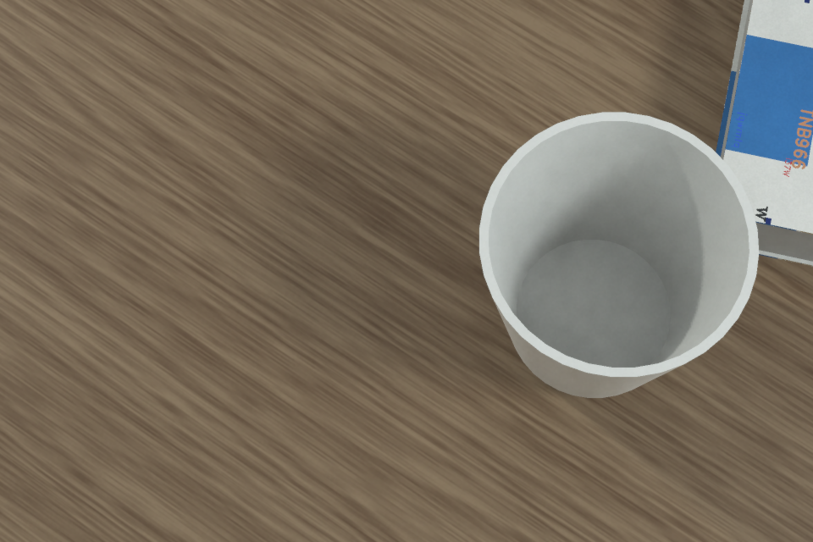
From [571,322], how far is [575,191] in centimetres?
5.2

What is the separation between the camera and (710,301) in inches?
21.67

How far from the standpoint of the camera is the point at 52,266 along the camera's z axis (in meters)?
0.609

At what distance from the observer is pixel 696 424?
0.589 meters

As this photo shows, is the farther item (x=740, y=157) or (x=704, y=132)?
(x=704, y=132)

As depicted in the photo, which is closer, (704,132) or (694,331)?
(694,331)

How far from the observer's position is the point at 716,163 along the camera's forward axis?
1.735 ft

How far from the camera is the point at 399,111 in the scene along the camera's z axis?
2.056 feet

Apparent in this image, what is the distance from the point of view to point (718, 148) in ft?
2.033

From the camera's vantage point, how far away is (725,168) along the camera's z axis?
52.8 centimetres

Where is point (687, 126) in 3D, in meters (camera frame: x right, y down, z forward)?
(0.105, -0.054, 0.624)

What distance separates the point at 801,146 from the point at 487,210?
132 millimetres

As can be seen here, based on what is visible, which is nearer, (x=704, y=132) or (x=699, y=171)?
(x=699, y=171)

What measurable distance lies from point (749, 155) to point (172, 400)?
8.76 inches

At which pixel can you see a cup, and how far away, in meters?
(616, 251), 0.605 meters

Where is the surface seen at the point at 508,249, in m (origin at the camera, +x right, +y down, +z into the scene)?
(0.035, -0.007, 0.564)

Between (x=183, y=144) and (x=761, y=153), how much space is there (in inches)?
8.36

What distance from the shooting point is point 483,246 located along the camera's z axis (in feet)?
1.709
